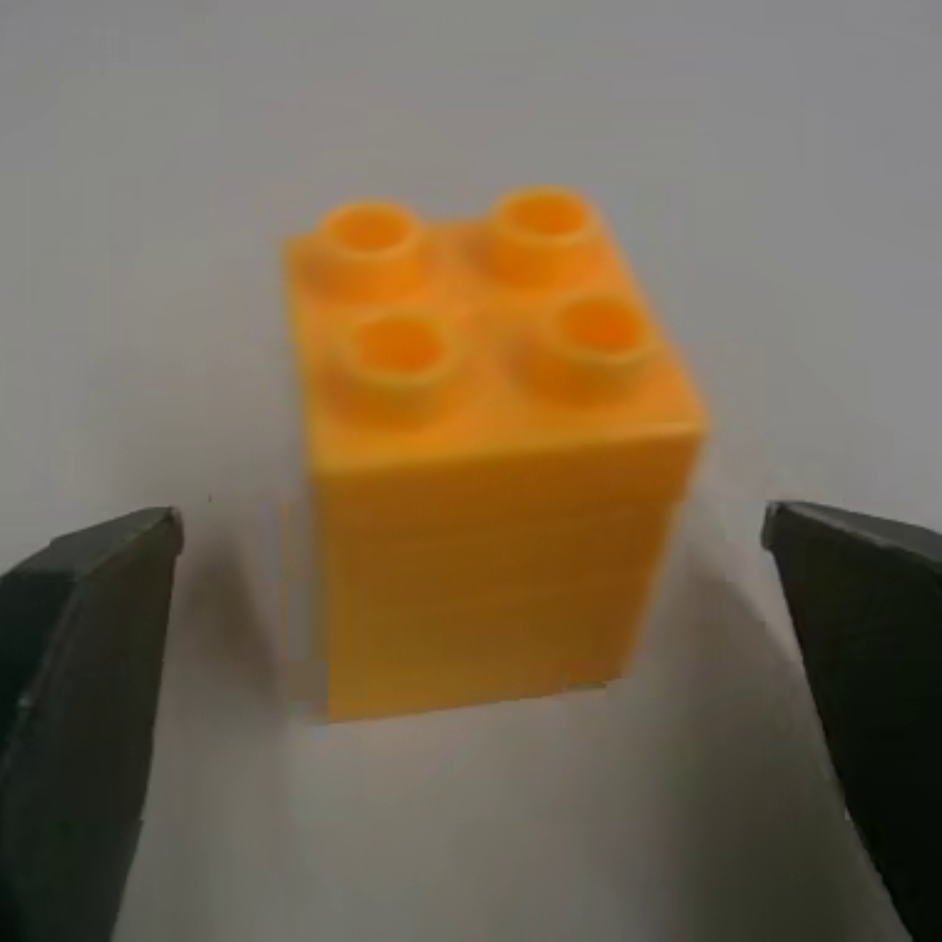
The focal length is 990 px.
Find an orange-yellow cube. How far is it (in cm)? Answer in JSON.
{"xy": [495, 401], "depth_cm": 8.0}
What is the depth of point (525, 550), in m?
0.084
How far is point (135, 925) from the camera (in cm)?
8.4
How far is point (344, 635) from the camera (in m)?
0.088
